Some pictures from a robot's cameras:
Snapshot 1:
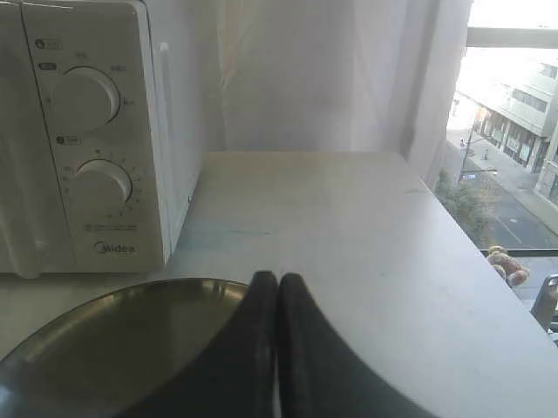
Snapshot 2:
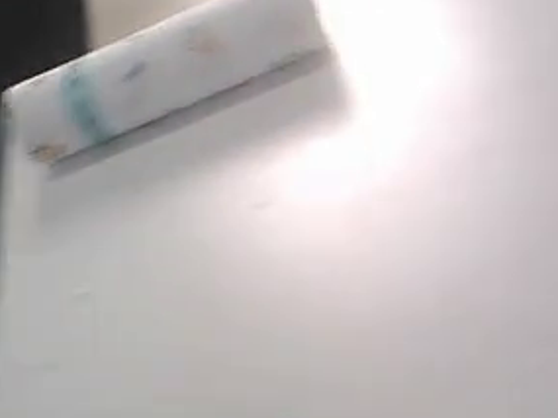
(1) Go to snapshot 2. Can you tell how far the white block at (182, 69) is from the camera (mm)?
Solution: Close to 747 millimeters.
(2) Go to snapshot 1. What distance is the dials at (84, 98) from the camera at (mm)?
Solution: Estimated at 329 millimeters.
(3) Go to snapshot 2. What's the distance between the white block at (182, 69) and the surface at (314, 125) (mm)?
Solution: roughly 121 millimeters
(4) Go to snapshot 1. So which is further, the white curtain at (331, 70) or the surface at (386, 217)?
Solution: The white curtain at (331, 70), I'd say.
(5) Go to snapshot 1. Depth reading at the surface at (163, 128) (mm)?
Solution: Maybe 407 millimeters.
